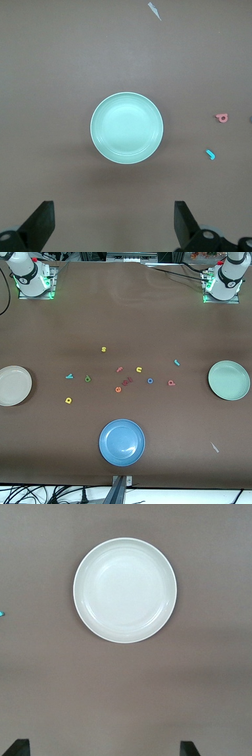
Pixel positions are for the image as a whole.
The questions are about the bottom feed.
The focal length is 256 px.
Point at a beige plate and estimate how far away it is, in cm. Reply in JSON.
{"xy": [125, 590], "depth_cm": 50.5}
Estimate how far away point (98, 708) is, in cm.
59.7
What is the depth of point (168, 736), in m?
0.623
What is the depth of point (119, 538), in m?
0.478
